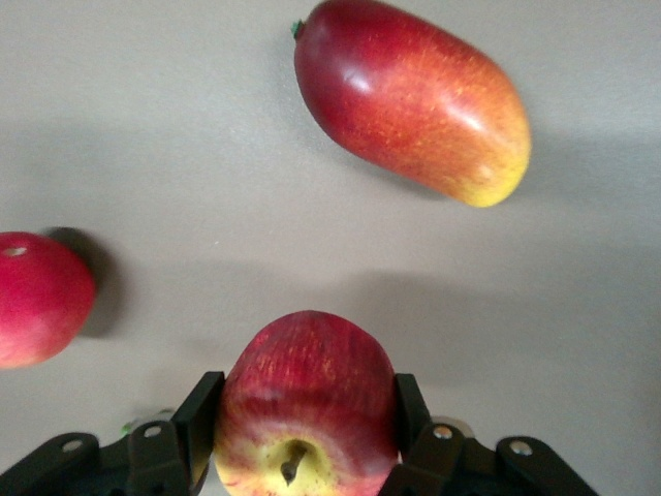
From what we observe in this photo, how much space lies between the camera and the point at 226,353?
27.1cm

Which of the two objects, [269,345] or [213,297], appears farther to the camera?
[213,297]

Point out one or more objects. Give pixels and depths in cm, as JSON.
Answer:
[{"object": "red-yellow mango", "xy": [413, 98], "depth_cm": 15.9}, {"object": "plain red round fruit", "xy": [36, 300], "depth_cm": 21.8}, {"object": "small red apple", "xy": [307, 393], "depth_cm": 12.7}]

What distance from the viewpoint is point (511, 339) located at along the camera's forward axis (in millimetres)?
239

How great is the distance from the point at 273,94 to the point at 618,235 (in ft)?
0.666

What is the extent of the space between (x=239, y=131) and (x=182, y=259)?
90 mm

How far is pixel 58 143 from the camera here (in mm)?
247

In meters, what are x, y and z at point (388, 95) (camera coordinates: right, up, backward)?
(0.022, 0.063, -0.160)

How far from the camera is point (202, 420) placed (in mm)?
132

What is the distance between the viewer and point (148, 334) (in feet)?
0.907

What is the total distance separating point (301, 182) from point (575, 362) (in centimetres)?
19.5

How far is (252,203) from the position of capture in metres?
0.240

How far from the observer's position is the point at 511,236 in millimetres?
223

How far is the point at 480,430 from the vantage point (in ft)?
0.848

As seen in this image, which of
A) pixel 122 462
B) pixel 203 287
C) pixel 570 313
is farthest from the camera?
pixel 203 287

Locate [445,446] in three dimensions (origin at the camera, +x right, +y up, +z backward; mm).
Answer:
(30, -52, -106)

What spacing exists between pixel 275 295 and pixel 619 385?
21.5cm

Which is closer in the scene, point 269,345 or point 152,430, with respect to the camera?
point 152,430
